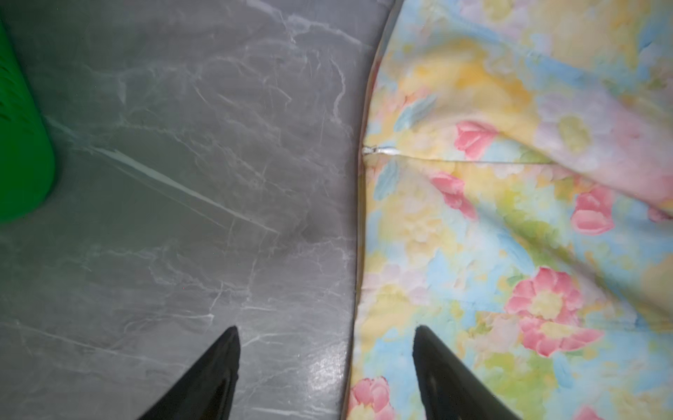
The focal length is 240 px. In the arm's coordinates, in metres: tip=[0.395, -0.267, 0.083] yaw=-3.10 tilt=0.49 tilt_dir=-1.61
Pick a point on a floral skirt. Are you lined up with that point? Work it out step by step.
Floral skirt: pixel (515, 222)
Spot straight below the gripper: (321, 286)
Gap right in the image ≈ 0.130 m
Gap up in the image ≈ 0.041 m
Image right, in the arm's axes = (cos(yaw), sin(yaw)) = (cos(-3.10), sin(-3.10)) = (-0.999, -0.042)
Image up, in the arm's axes = (-sin(yaw), cos(yaw)) = (0.042, -0.999)
Move = gap right * image right + gap up * image up = 0.130 * (-0.999, -0.042) + 0.041 * (0.042, -0.999) = (-0.128, -0.046) m
Target = tip + move = (0.395, -0.267) + (-0.128, -0.046) = (0.267, -0.313) m
Length of the move = sqrt((-0.128)^2 + (-0.046)^2) = 0.136 m
Lined up (within 0.02 m)? 0.136 >= 0.02, so no
